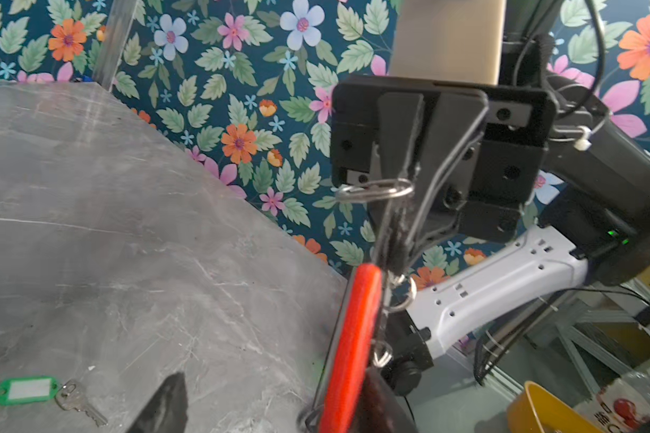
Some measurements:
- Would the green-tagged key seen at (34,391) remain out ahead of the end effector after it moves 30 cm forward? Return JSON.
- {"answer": false}
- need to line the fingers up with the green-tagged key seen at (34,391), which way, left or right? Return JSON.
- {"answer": "left"}
